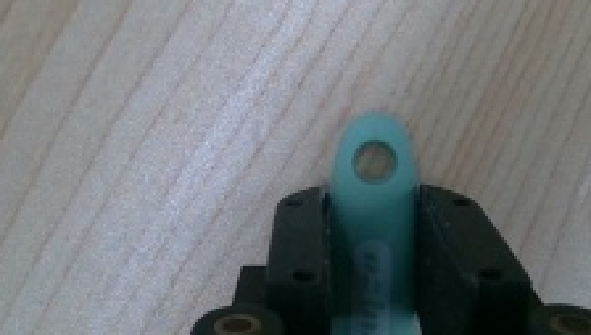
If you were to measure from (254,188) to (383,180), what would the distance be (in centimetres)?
2.9

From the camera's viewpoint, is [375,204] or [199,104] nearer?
[375,204]

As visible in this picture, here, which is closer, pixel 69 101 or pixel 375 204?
pixel 375 204

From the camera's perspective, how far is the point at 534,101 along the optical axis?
4.28 inches

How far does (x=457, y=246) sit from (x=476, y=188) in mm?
36

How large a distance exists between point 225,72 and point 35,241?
0.05 meters

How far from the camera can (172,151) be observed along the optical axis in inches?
4.41

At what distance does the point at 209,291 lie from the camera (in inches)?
4.43

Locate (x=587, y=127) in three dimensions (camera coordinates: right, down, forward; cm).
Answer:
(5.6, -0.8, 10.8)

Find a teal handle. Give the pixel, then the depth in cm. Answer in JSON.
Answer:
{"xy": [375, 283], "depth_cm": 9.2}

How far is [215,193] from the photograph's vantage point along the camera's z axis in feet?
0.37

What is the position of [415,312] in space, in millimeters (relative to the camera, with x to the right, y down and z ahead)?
(20, 24, 92)

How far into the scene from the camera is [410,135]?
0.11m

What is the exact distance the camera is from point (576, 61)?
0.11 metres

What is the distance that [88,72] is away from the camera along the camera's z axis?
0.11 metres

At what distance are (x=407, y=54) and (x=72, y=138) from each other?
0.07m

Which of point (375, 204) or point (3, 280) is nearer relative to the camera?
point (375, 204)

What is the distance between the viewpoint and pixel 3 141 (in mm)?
114
